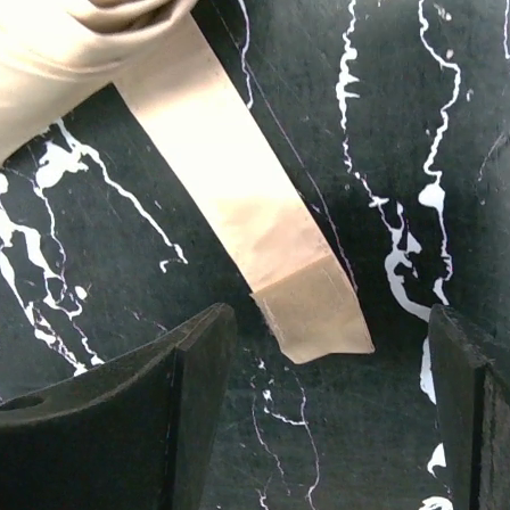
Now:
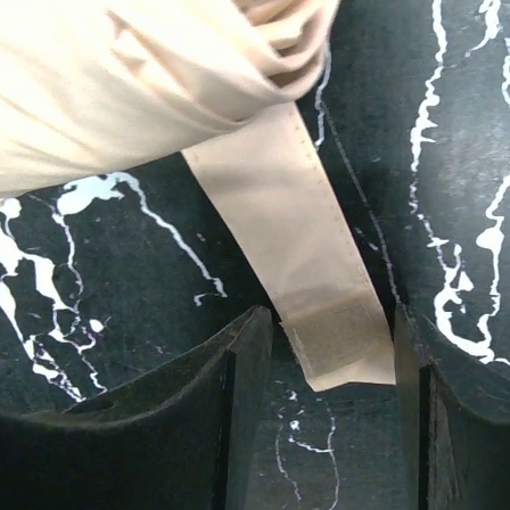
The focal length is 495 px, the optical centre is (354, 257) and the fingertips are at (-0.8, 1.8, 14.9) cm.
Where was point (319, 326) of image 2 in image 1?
[287, 295]
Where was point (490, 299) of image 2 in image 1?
[442, 262]
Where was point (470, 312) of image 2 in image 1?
[423, 276]
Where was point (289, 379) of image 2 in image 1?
[255, 346]
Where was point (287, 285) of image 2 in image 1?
[254, 254]
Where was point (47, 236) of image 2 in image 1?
[31, 208]
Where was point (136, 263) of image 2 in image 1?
[106, 232]
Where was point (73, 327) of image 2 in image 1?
[62, 294]
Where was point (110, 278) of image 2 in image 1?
[87, 246]
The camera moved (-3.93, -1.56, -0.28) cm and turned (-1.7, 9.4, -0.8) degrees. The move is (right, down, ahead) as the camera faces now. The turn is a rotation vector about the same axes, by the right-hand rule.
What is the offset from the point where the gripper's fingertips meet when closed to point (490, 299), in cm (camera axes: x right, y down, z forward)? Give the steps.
Same point in image 1: (442, 262)
Lens distortion: small
Without the rotation = (442, 262) rotated by (1.7, -9.4, 0.8) degrees = (360, 248)
Shift in x = 360 - 490 = -130 px
Pixels from centre = 360 - 354 = 6 px
Depth = (focal length × move right - pixels from centre × move ahead) / shift = (495 × (-3.93) - 6 × (-0.28)) / (-130) = (-1945.35 - (-1.68)) / (-130) = -1943.67 / (-130) = 15.0 cm
Right of the camera = (x - centre x) × depth / focal length = (490 - 354) × 15.0 / 495 = 4.1 cm
Down from the camera = (y - centre y) × depth / focal length = (299 - 257) × 15.0 / 495 = 1.3 cm
From the fingertips = (right, down, depth) - fingertips = (4.1, 1.3, 15.0) - (-0.8, 1.8, 14.9) = (4.9, -0.5, 0.1) cm
Would closing now pinch that exact spot? maybe
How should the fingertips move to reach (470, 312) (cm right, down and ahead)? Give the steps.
Same point in image 1: (423, 276)
Lens distortion: small
Without the rotation = (423, 276) rotated by (1.7, -9.4, 0.8) degrees = (341, 262)
Shift in x = 341 - 470 = -129 px
Pixels from centre = 341 - 354 = -13 px
Depth = (focal length × move right - pixels from centre × move ahead) / shift = (495 × (-3.93) - (-13) × (-0.28)) / (-129) = (-1945.35 - 3.64) / (-129) = -1948.99 / (-129) = 15.1 cm
Right of the camera = (x - centre x) × depth / focal length = (470 - 354) × 15.1 / 495 = 3.5 cm
Down from the camera = (y - centre y) × depth / focal length = (312 - 257) × 15.1 / 495 = 1.7 cm
From the fingertips = (right, down, depth) - fingertips = (3.5, 1.7, 15.1) - (-0.8, 1.8, 14.9) = (4.3, -0.1, 0.2) cm
Would closing now pinch that exact spot? maybe
